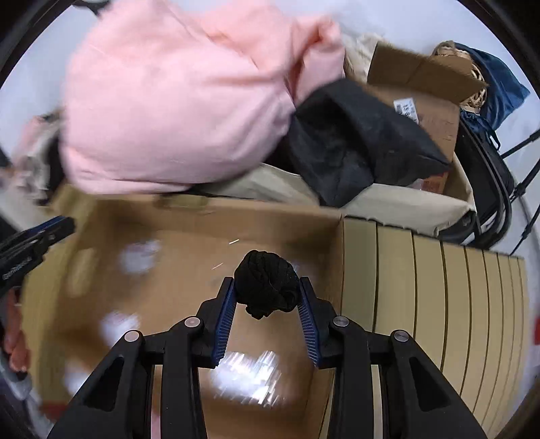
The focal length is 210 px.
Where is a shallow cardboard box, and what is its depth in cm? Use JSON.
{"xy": [205, 236], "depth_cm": 22.5}
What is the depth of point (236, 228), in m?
0.201
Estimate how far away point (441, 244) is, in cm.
21.4
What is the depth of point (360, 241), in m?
0.225
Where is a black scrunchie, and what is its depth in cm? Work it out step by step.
Position in the image: (267, 285)
Edges: (235, 287), (298, 278)
Size in the image = √((298 − 235)² + (287 − 278)²) = 64 px
Actual size ≈ 3.5 cm
Distance from the camera = focal length × actual size ÷ size in the image = 210 × 3.5 ÷ 64 = 11.5 cm
